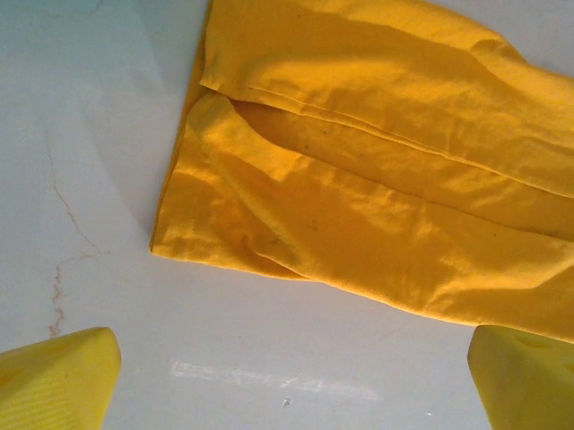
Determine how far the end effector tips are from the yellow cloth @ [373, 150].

191 millimetres

